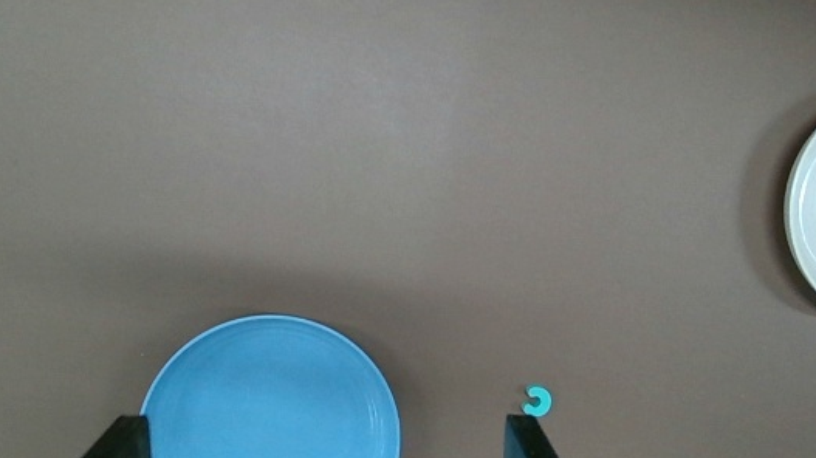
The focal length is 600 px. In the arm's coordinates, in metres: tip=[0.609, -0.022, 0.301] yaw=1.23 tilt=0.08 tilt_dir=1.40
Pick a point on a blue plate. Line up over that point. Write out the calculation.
Blue plate: at (274, 423)
Spot straight below the gripper: (324, 252)
Offset right in the image: about -0.044 m
Offset up in the image: about -0.134 m
Image right, in the arm's axes = (cos(yaw), sin(yaw)) = (cos(1.23), sin(1.23)) = (0.334, 0.942)
Image up, in the arm's axes = (-sin(yaw), cos(yaw)) = (-0.942, 0.334)
Move = offset right * image right + offset up * image up = -0.044 * (0.334, 0.942) + (-0.134) * (-0.942, 0.334) = (0.112, -0.086) m
Goal = tip + move = (0.609, -0.022) + (0.112, -0.086) = (0.721, -0.108) m
Distance to move = sqrt(0.112^2 + (-0.086)^2) = 0.141 m
Lined up before moving (within 0.02 m)? 0.141 >= 0.02, so no
